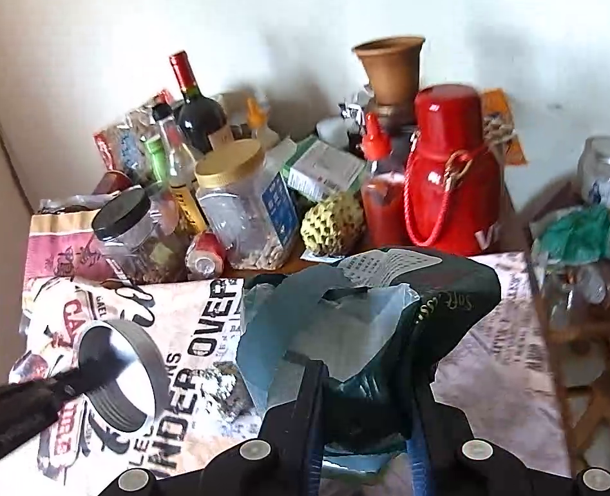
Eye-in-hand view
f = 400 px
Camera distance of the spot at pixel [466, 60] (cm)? roughly 58.0 cm
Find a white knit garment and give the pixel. white knit garment not visible
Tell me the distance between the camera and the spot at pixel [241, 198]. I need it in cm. roughly 46.7 cm
